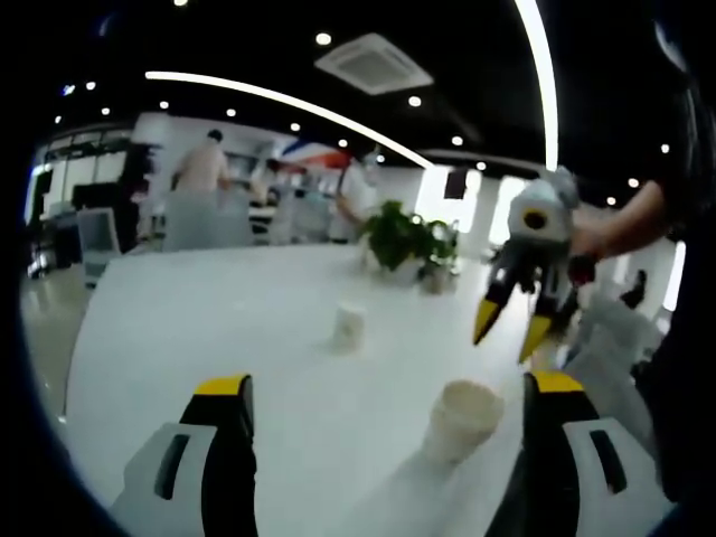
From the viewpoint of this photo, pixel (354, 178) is 157 centimeters away.
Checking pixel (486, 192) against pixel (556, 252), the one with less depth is pixel (556, 252).
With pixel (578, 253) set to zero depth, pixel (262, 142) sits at 389 centimeters.
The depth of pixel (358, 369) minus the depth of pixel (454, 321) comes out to -28 centimeters.
